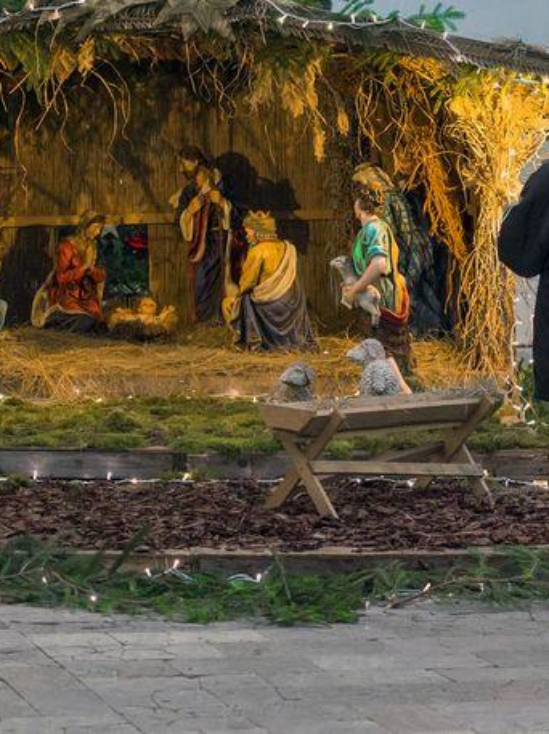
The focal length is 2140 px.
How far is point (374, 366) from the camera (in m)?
10.83
